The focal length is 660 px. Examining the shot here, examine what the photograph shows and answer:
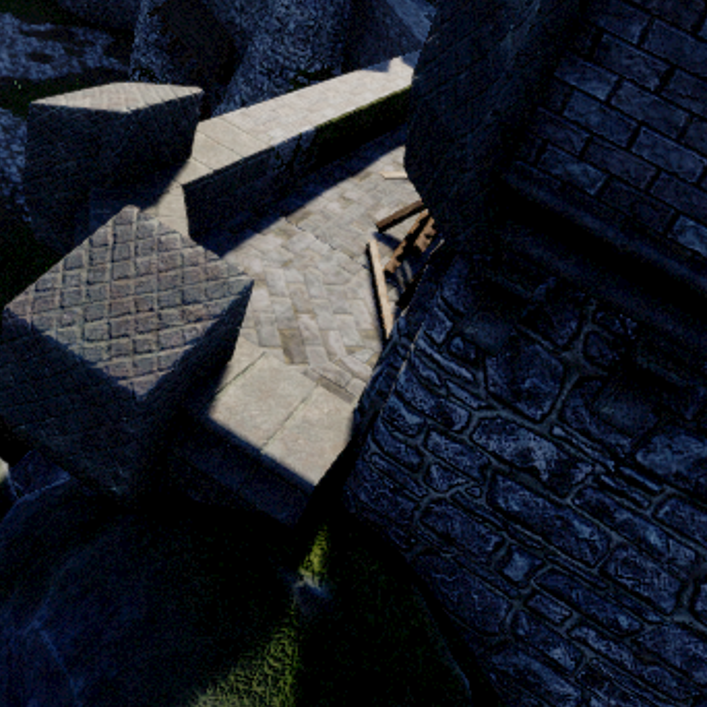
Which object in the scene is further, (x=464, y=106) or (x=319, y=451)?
(x=319, y=451)

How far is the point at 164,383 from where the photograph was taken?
546 centimetres

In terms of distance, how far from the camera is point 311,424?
621cm

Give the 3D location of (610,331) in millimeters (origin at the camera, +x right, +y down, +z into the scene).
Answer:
(1633, -136, 4028)

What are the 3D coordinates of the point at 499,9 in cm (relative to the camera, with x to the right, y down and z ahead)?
(69, -164, 288)

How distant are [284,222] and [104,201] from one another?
121 inches

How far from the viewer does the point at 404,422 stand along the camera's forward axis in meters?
5.27

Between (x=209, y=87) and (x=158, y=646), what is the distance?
66.0ft

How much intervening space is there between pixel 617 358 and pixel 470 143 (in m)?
1.83

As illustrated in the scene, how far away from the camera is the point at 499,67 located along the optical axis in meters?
2.89

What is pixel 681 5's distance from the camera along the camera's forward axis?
8.23 feet

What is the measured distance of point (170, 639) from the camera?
234 inches

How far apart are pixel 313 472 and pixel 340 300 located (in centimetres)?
376

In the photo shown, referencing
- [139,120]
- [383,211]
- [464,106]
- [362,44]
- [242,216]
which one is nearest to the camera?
[464,106]

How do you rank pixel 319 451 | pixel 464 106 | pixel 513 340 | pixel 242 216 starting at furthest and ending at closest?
pixel 242 216 → pixel 319 451 → pixel 513 340 → pixel 464 106

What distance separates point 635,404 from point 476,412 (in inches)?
47.2

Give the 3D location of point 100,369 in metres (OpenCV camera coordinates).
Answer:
(-1.85, 0.06, 5.40)

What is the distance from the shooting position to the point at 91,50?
32489mm

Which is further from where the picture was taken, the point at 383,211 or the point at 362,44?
the point at 362,44

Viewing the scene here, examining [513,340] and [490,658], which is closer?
[513,340]

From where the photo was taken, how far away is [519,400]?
183 inches

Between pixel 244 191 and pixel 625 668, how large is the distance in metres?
7.49

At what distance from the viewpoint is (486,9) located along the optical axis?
298cm
